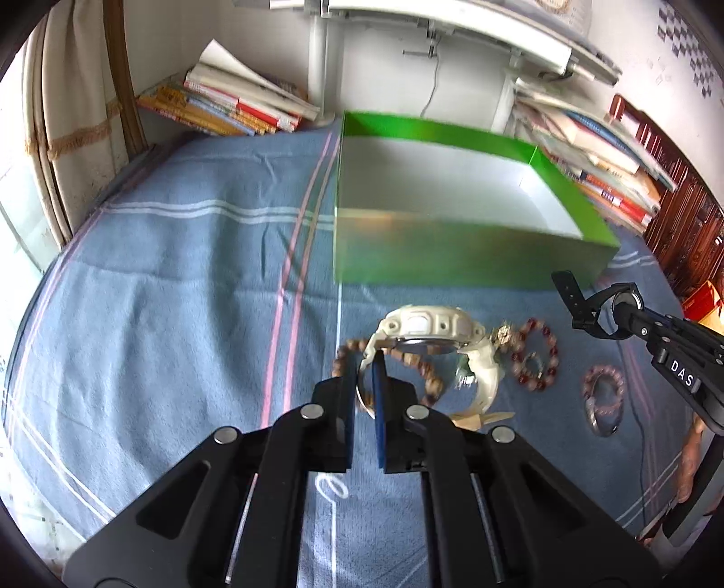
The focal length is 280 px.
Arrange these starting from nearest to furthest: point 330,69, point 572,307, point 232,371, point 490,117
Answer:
point 572,307
point 232,371
point 330,69
point 490,117

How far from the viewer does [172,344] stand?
17.4 centimetres

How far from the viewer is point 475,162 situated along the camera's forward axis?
1.091ft

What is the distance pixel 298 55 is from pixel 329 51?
0.196 feet

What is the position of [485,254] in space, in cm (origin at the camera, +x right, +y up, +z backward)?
(9.2, 2.4, -19.2)

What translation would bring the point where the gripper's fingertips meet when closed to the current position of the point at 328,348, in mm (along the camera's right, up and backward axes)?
(-23, -8, -57)

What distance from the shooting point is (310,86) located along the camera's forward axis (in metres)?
0.386

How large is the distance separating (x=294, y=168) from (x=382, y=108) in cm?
29.5

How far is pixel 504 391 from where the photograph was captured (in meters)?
0.175

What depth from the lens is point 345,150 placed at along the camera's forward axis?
0.315 metres

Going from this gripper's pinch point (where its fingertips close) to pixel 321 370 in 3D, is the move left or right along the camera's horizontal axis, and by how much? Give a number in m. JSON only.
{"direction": "left", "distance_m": 0.026}

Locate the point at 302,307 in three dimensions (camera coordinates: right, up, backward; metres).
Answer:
(-0.044, -0.015, -0.205)

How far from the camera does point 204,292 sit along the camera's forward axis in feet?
0.662

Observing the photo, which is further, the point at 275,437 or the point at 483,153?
the point at 483,153

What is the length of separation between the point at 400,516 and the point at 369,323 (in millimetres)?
137

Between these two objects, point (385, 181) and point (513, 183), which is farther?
point (513, 183)

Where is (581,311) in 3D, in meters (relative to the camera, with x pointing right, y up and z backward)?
(0.138, -0.016, -0.135)

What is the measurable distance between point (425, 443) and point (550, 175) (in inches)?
14.72

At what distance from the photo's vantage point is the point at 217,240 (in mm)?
236

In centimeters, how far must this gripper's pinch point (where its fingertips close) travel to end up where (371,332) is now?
6.8

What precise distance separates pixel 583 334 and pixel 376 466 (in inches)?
9.05

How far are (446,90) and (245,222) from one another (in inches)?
18.57

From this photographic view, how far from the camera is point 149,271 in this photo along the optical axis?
211 millimetres

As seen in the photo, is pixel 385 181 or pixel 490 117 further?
pixel 490 117

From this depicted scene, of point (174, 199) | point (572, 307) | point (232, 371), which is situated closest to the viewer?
point (572, 307)

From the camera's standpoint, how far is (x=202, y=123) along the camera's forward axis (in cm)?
35.1

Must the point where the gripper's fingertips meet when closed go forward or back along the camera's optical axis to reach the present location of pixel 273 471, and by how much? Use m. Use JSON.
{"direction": "back", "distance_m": 0.078}
